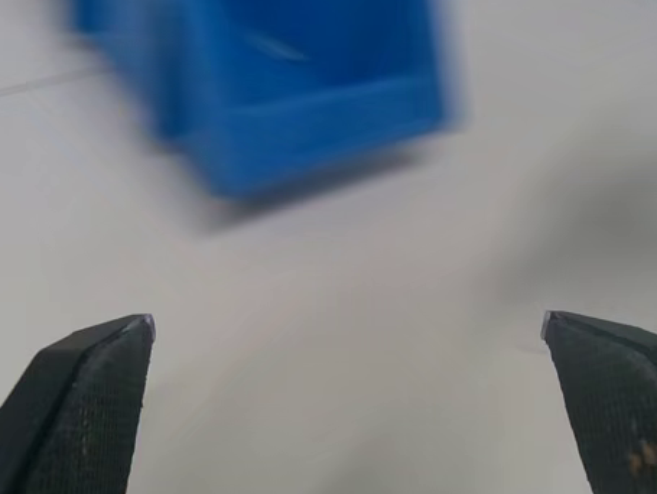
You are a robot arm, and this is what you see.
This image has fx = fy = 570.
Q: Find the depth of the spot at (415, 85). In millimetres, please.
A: around 243 mm
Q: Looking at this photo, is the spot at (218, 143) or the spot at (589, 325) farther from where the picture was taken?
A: the spot at (218, 143)
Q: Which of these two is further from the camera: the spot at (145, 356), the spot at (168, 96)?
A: the spot at (168, 96)
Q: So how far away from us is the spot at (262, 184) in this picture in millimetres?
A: around 200 mm
